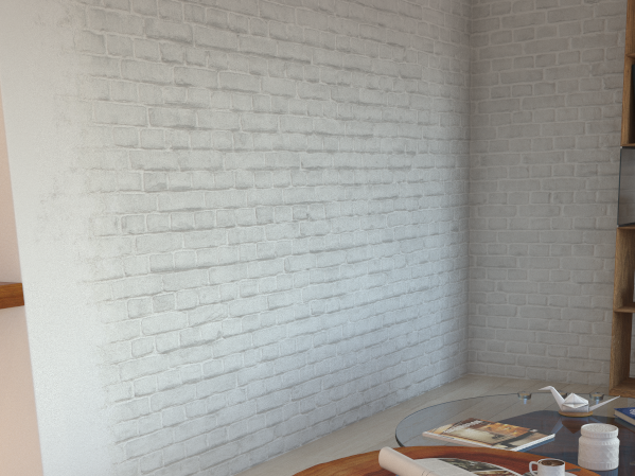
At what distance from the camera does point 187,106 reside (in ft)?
11.8

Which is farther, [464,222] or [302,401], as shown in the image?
[464,222]

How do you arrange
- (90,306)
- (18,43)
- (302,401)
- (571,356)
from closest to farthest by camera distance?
(18,43) < (90,306) < (302,401) < (571,356)

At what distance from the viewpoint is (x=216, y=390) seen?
12.2 feet

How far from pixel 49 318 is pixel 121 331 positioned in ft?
1.07

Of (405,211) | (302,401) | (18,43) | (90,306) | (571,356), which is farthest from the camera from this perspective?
(571,356)

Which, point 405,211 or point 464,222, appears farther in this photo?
point 464,222

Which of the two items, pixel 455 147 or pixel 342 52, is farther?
pixel 455 147

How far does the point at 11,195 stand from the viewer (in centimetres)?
294

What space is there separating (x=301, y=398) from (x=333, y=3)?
5.84 feet

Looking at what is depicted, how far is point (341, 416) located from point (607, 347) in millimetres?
1730

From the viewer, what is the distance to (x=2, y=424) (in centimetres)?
308

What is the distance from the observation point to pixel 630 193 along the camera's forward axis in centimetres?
495

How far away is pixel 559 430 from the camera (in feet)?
9.35

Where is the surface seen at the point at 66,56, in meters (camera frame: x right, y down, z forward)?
(-0.81, -0.57, 3.13)

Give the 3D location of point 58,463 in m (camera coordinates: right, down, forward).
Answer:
(-0.88, 0.75, 3.04)

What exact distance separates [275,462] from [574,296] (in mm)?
2265

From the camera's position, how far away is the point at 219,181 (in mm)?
3763

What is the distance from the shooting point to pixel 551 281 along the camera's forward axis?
5.44 meters

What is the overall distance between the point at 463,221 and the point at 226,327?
228 cm

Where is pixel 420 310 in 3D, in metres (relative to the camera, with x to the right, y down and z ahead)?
(0.58, 0.40, 5.20)

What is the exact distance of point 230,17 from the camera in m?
3.83

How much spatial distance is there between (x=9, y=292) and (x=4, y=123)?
51cm
